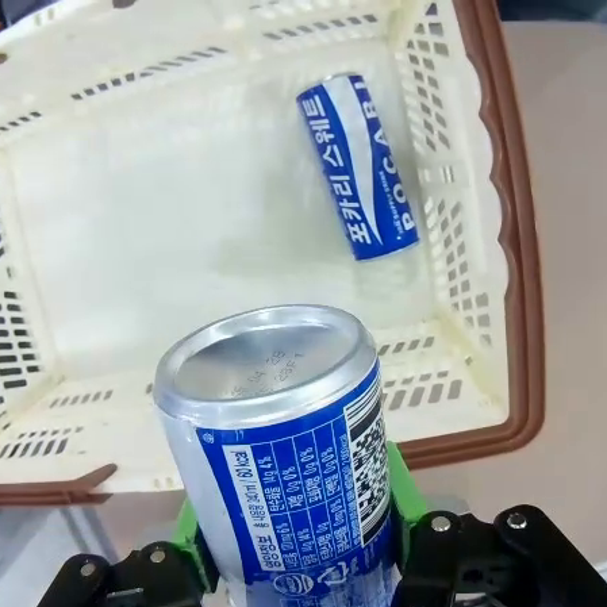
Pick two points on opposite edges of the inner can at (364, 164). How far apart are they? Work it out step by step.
Real size ≈ 5.0 cm
Endpoints: (326, 179), (392, 154)
Size in pixels = √((392 − 326)² + (179 − 154)²) = 71 px
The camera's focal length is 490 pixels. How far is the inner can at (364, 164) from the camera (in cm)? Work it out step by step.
Distance = focal length × real size / size in pixels = 490 × 5.0 / 71 = 34.5 cm
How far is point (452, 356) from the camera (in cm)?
31.8
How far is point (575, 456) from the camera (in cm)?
43.2
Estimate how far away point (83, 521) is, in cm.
167.5
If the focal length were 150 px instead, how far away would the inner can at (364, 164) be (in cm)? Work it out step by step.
Distance = focal length × real size / size in pixels = 150 × 5.0 / 71 = 10.6 cm
